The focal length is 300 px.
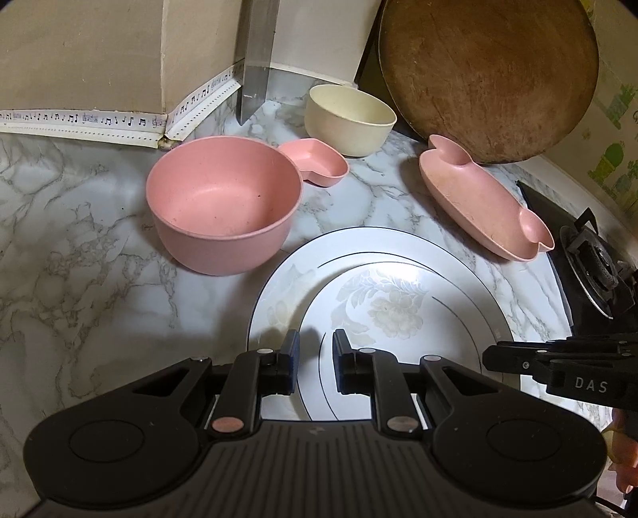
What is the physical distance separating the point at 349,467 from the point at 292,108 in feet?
1.479

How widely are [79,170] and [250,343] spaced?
275 millimetres

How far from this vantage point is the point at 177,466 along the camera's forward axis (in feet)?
0.145

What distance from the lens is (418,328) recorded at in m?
0.211

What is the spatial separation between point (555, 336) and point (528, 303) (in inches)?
2.38

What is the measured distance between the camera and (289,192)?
0.228 m

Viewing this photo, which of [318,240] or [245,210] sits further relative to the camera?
[245,210]

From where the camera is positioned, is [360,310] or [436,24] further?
[436,24]

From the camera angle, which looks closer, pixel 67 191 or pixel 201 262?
pixel 201 262

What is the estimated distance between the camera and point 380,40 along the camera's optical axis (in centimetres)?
30.7

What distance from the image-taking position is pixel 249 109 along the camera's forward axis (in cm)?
35.3

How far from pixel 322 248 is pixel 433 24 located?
0.342 m

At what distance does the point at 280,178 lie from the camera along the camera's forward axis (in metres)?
0.237

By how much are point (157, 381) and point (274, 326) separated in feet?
0.305

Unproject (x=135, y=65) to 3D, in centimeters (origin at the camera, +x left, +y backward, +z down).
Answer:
(14.2, -16.3, -15.8)

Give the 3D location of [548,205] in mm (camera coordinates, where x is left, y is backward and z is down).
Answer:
(-475, -465, -123)

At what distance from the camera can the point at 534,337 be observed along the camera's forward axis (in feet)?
0.862

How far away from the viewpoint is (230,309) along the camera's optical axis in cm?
20.6

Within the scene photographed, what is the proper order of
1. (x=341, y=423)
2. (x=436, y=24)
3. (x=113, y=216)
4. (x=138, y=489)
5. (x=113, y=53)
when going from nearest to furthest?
(x=138, y=489) < (x=341, y=423) < (x=113, y=53) < (x=113, y=216) < (x=436, y=24)

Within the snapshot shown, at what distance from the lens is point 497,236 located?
0.343 m

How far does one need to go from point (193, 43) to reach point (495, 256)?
0.397 meters

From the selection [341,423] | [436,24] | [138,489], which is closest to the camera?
[138,489]

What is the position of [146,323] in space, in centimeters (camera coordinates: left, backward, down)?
(11.8, -18.2, 4.1)
